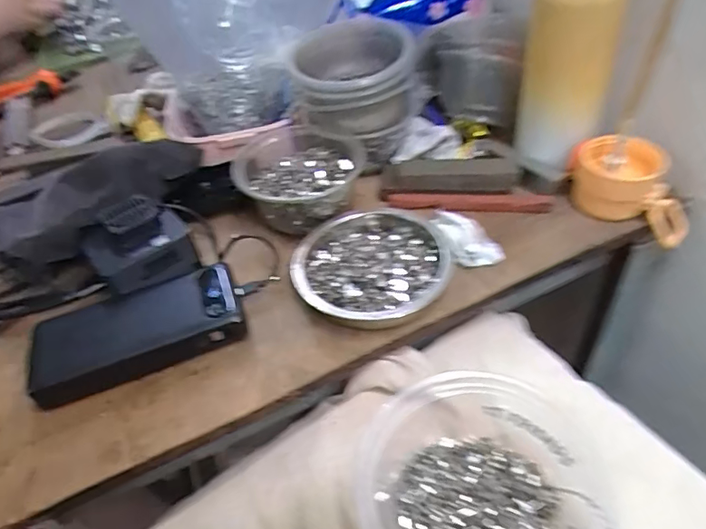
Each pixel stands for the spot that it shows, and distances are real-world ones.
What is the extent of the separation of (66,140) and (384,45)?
402 millimetres

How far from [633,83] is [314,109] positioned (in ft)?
0.889

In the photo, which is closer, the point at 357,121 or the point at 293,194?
the point at 293,194

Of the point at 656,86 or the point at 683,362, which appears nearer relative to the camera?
the point at 656,86

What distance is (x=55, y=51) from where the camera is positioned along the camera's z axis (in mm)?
994

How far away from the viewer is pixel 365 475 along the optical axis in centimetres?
33.5

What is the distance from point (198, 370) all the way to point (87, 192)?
0.655 ft

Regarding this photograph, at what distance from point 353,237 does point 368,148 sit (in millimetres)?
99

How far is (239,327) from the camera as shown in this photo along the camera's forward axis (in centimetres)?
39.1

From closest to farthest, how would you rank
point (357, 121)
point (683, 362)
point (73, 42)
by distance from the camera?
point (357, 121), point (683, 362), point (73, 42)

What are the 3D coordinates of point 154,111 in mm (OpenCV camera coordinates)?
(-252, -194, 658)

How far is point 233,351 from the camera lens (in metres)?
0.390

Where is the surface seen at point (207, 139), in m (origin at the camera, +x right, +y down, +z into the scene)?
(-0.146, -0.127, 0.523)

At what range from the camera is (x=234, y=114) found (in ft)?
1.792

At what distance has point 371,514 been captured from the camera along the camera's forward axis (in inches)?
12.49

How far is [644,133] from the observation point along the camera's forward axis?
1.355ft

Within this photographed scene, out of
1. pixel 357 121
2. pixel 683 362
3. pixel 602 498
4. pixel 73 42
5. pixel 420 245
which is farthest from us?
pixel 73 42

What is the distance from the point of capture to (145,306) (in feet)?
1.331

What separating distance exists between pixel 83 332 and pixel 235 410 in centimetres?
13.6

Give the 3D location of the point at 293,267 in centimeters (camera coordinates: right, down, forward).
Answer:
(-4.8, 0.3, 41.5)

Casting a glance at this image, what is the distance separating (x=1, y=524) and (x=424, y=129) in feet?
1.528

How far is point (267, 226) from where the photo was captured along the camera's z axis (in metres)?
0.478

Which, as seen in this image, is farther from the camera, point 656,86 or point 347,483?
point 656,86
